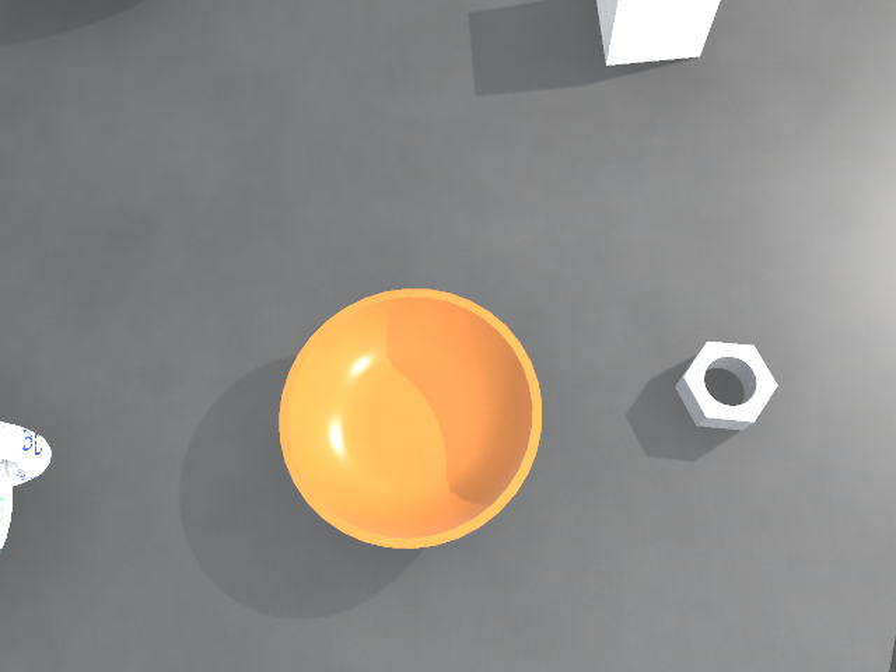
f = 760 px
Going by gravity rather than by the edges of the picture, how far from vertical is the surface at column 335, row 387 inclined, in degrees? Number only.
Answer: 45
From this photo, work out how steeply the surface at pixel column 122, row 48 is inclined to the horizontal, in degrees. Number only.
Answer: 0
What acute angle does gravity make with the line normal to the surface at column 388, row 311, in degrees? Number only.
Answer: 62
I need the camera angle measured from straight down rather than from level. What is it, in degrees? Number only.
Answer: 19
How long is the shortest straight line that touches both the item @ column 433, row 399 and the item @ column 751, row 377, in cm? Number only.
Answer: 4.9
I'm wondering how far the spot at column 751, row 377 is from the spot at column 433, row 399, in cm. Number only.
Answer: 10.5
